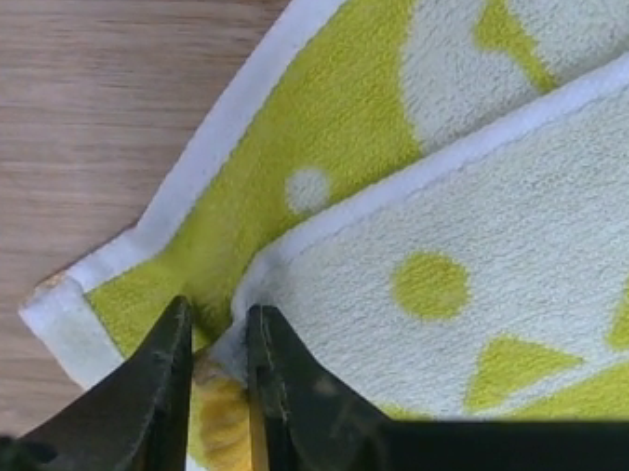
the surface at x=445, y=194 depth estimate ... 140 mm
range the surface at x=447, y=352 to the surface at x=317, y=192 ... 44 mm
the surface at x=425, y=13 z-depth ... 128 mm
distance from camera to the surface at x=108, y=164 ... 146 mm
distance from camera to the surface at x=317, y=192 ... 141 mm
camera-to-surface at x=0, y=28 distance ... 136 mm
